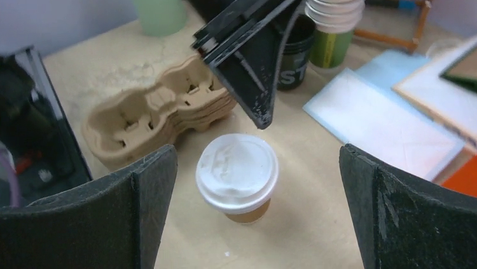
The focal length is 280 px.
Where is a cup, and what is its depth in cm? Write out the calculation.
Position in the image: (237, 169)
Endpoints: (224, 213), (249, 134)
Size in the image = √((249 − 224)² + (213 − 134)²) = 83 px
Real size ≈ 8.4 cm
Distance = focal length × real size / size in the image = 280 × 8.4 / 83 = 28.3 cm
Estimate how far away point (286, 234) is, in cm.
33.3
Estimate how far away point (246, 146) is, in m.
0.292
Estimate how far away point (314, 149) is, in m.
0.404
